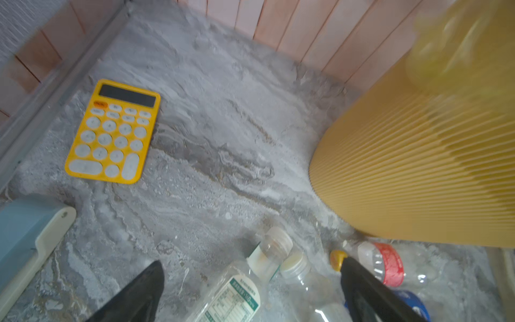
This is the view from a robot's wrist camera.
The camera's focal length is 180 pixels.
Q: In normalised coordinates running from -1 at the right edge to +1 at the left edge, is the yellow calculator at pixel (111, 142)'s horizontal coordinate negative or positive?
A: Positive
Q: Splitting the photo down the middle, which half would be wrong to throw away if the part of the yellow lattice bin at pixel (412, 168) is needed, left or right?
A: Right
